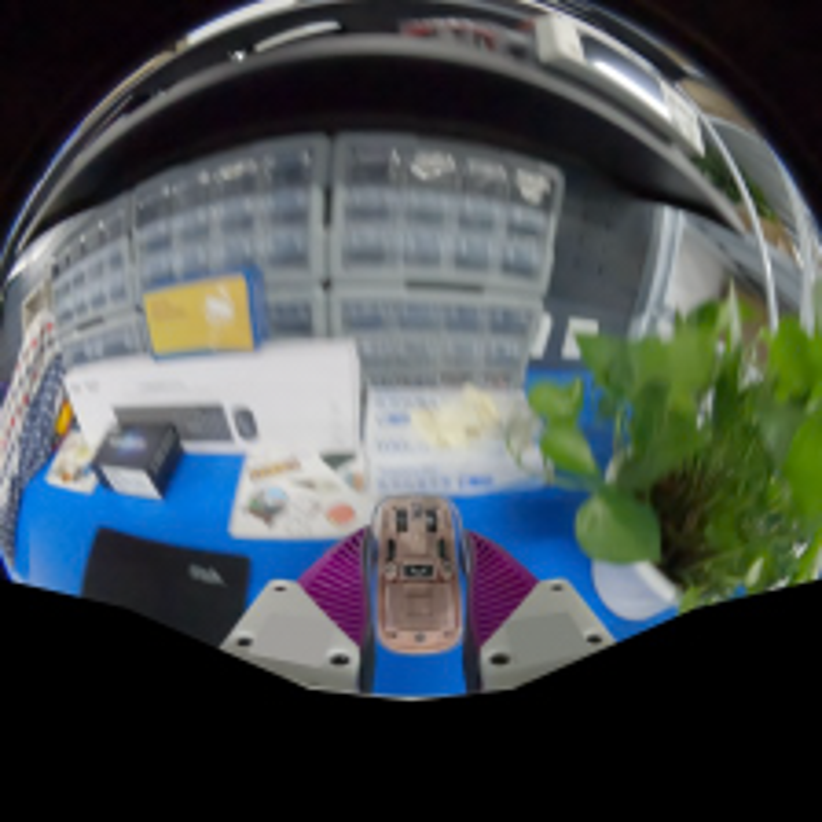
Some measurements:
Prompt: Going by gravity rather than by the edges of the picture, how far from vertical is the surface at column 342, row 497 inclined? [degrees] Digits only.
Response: 89

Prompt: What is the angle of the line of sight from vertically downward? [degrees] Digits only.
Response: 55

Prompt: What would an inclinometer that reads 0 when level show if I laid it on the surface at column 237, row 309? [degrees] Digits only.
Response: 89

